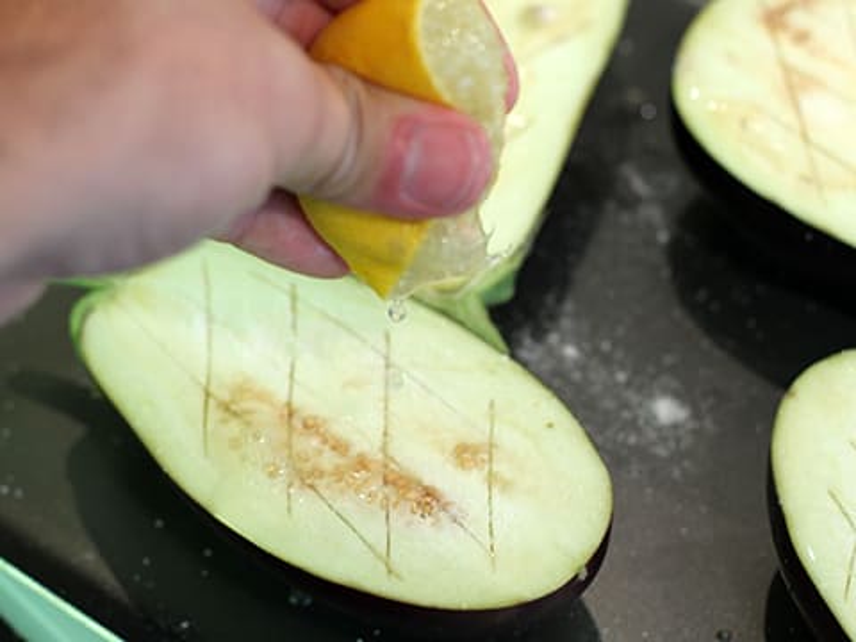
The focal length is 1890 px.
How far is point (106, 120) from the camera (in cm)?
31.1
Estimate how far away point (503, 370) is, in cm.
45.4
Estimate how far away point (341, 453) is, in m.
0.440
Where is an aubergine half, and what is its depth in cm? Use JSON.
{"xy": [350, 430], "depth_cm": 44.4}
